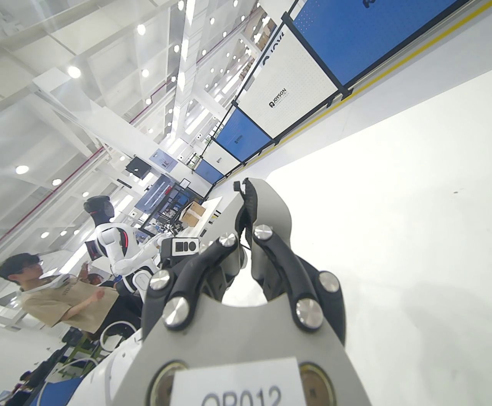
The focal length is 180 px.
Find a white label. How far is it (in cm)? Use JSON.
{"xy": [272, 382], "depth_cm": 4.4}
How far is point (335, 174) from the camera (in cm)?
40.4
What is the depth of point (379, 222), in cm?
25.8
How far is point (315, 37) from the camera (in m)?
1.769
